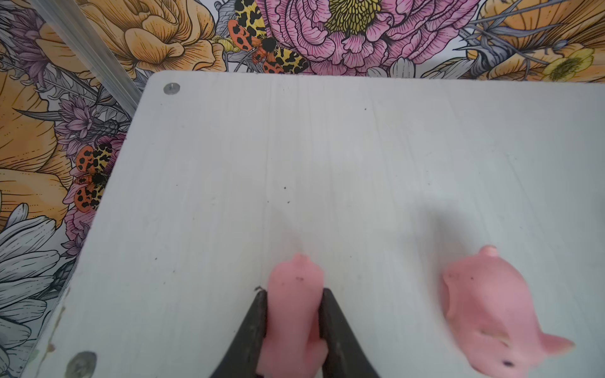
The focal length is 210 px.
I'd like the distance from the camera to pixel (x=346, y=275). Use millimetres.
113 mm

depth of the corner screw @ (x=172, y=88)
Use millimetres.
163 mm

Estimate depth: the held pig @ (x=294, y=278). Use millimetres.
88 mm

